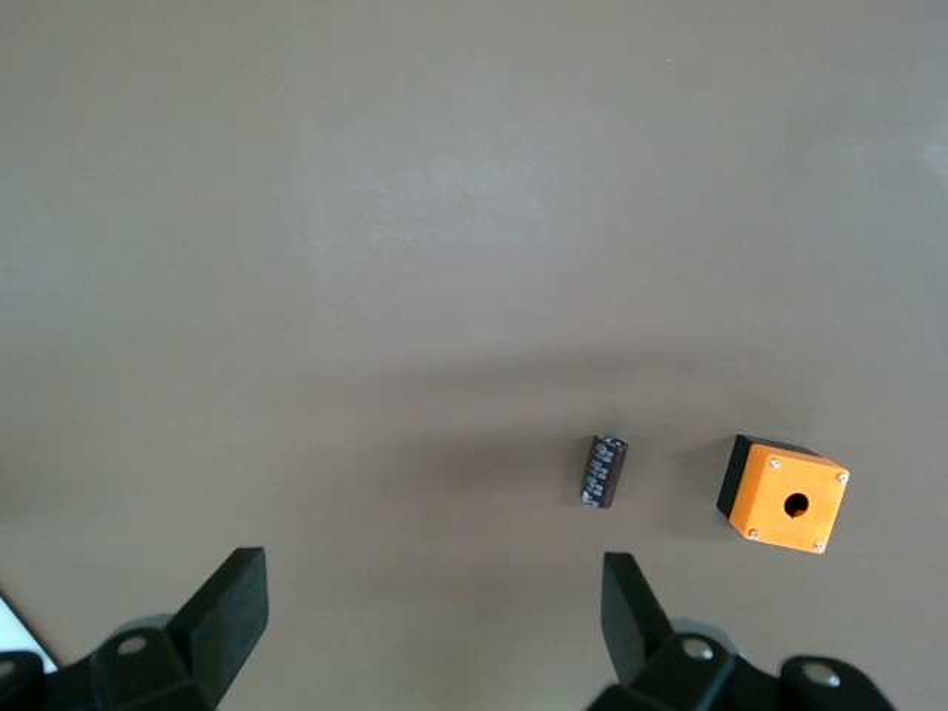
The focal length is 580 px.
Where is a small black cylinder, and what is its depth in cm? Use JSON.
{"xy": [608, 452], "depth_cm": 51.7}
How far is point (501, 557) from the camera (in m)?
0.563
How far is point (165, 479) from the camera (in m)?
0.558
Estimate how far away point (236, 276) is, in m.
0.524
